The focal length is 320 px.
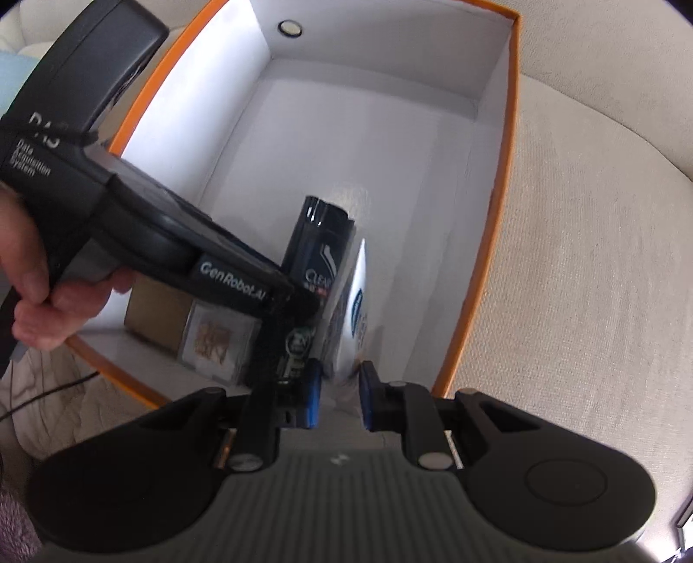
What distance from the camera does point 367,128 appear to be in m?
0.240

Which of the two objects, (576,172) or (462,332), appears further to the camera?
(576,172)

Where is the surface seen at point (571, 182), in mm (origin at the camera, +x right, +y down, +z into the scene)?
(206, -101, 235)

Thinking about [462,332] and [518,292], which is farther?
[518,292]

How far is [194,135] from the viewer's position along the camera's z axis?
0.679ft

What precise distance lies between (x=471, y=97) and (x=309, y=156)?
0.480 feet

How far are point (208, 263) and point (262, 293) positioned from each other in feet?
0.106

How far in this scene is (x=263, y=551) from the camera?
0.034 metres

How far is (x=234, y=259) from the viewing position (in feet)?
0.402

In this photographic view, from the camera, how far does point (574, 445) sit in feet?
0.174

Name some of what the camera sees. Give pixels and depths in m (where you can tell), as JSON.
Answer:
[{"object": "white tube", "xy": [353, 321]}, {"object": "beige sofa cushion", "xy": [585, 238], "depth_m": 0.225}]

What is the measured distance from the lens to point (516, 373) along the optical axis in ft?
0.695

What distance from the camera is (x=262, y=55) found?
23.3 cm

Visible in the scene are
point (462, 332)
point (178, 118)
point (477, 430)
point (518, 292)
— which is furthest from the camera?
point (518, 292)

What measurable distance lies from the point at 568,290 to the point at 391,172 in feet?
0.564

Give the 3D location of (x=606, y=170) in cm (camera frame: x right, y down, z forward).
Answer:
(26.5, -12.5, 23.7)

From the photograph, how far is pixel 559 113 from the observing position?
0.832ft

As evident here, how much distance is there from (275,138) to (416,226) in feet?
0.449
